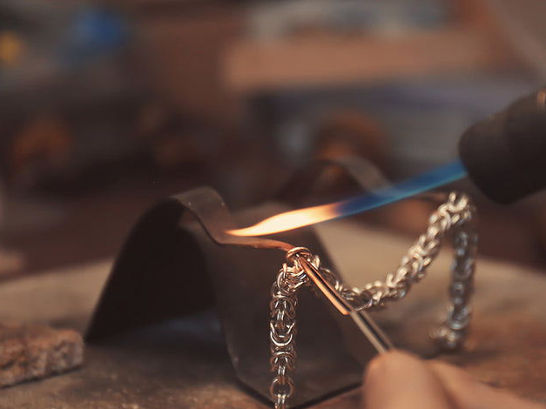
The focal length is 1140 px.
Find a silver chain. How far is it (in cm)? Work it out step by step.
Pixel: (380, 291)
Edge pixels: (272, 339), (475, 244)
Apparent size = √((475 − 272)² + (339 − 244)²) = 224 px
True size ≈ 5.0 cm
Depth = focal length × true size / apparent size = 1140 × 5.0 / 224 = 25.4 cm
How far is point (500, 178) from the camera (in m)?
0.249
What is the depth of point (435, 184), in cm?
25.6
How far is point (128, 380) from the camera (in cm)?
25.8
